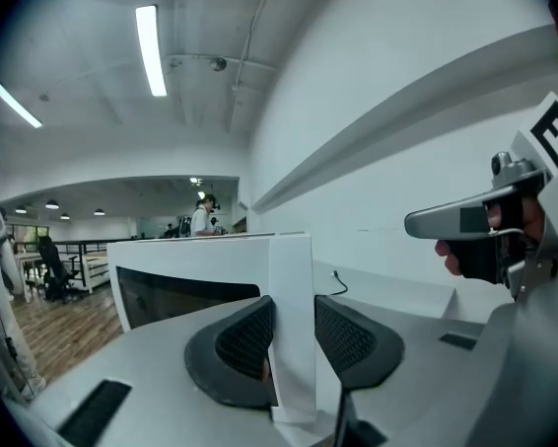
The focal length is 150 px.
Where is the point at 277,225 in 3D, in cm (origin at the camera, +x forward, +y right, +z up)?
(195.4, -2.0, -2.6)

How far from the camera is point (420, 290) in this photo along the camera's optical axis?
1.346ft

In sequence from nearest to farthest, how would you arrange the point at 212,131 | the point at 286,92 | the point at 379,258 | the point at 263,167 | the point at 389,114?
the point at 389,114, the point at 379,258, the point at 286,92, the point at 263,167, the point at 212,131

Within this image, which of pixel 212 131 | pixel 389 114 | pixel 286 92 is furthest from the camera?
pixel 212 131

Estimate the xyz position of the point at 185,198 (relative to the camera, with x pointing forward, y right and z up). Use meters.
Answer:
(4.739, -3.226, 0.842)

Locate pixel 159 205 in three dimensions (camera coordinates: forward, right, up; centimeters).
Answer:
(438.9, -408.3, 59.4)

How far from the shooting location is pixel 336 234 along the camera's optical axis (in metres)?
0.935

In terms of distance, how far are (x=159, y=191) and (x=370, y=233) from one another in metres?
6.022

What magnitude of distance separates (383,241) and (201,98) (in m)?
3.126

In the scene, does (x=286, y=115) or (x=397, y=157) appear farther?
(x=286, y=115)

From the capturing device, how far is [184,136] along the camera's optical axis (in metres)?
2.462

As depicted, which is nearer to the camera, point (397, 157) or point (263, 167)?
point (397, 157)

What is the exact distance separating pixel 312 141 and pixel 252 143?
203.5 cm

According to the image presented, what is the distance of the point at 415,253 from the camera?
1.530 feet

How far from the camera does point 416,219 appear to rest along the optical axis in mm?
108

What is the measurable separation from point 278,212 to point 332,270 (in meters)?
1.155

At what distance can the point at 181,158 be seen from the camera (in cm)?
244.8

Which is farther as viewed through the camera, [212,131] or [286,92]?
[212,131]

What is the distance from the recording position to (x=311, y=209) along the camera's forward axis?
1.212 m

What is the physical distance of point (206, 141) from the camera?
2.615 metres

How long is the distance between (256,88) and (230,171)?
1.528 metres

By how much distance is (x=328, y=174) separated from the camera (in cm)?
97.9

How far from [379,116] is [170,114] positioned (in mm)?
3519
